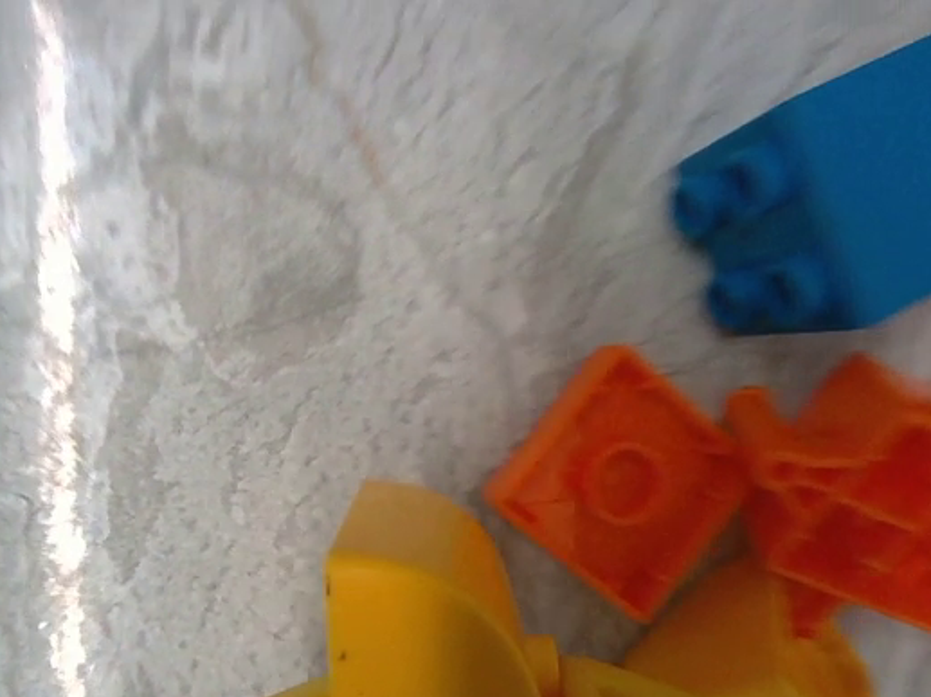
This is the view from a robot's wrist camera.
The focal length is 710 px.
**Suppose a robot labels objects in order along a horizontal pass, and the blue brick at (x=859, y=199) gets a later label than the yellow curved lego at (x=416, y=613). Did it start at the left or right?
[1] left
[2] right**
1

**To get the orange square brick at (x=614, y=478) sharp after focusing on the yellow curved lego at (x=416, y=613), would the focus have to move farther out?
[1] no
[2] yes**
2

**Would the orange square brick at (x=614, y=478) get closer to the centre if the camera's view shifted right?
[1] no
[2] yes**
2

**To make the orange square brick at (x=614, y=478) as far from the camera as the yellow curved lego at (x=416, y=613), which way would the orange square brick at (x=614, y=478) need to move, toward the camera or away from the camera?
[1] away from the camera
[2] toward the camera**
2

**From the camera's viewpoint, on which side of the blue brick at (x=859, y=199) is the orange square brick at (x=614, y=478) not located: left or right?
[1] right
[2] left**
1

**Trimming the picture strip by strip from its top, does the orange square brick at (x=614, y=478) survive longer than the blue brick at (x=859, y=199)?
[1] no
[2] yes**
2

